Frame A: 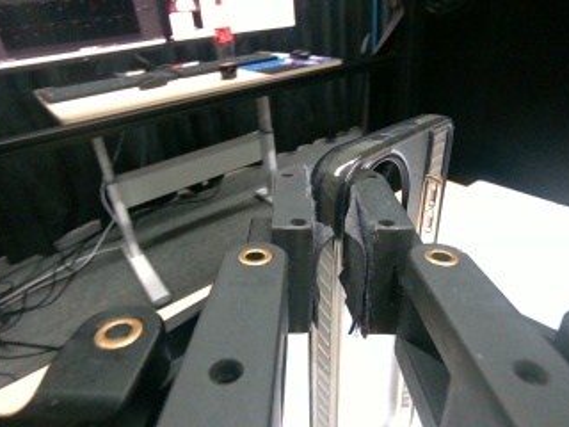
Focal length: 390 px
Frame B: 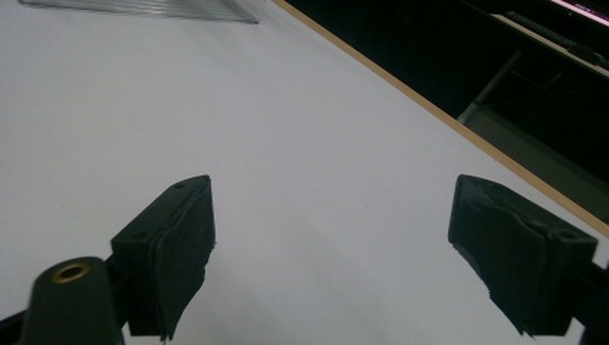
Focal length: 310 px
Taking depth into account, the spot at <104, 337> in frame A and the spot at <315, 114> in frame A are 2.59 m apart.
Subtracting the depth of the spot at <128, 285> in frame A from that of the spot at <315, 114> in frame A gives 0.95 m.
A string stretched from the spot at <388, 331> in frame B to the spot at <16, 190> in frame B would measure 0.20 m.
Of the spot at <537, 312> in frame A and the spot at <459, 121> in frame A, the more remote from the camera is the spot at <459, 121> in frame A.
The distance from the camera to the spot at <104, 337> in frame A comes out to 0.06 m.
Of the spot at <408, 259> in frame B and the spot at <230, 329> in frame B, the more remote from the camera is the spot at <408, 259> in frame B.
